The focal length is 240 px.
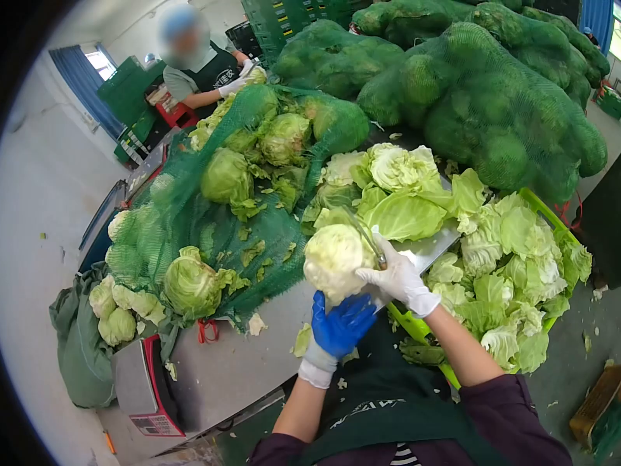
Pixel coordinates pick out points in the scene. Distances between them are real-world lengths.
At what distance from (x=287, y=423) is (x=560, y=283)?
0.714 metres

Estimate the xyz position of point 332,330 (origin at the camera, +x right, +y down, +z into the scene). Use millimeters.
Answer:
(36, 180, 414)

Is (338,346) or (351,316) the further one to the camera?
(351,316)

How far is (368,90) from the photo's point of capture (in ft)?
1.907

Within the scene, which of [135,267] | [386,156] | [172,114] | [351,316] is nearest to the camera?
[351,316]

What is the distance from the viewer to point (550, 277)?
370 mm

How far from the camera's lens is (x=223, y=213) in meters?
0.723

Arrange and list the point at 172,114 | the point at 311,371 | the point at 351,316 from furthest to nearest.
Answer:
the point at 172,114 > the point at 351,316 > the point at 311,371

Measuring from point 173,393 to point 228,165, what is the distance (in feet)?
2.342

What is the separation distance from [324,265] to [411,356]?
11.82 inches

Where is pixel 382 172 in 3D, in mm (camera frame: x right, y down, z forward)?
(172, -151, 551)

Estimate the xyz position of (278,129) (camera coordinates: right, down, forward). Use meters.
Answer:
(-0.098, -0.287, 0.621)

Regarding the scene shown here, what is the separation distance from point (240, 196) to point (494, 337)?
2.506 feet

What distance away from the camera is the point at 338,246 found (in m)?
0.403

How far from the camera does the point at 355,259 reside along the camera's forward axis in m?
0.397

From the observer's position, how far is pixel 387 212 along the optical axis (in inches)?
19.97

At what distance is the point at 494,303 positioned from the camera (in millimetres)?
398

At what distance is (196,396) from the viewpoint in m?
0.510

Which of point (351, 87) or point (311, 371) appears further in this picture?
point (351, 87)

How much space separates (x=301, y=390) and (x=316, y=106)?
29.33 inches

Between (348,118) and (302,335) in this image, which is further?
(348,118)

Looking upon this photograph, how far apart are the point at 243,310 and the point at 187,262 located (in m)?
0.185

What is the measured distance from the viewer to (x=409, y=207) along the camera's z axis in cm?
49.8
